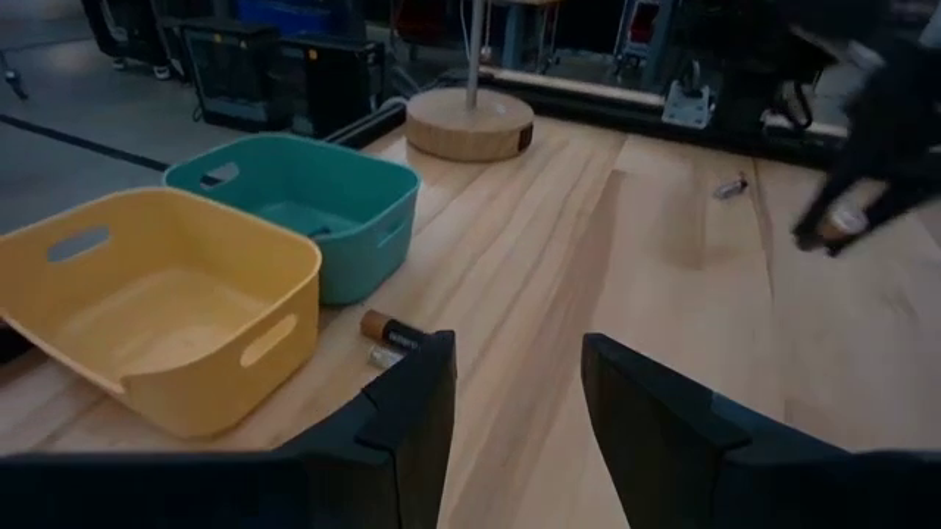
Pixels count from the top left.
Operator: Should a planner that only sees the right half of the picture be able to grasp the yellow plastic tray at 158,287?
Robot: no
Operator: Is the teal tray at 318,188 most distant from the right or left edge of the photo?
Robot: right
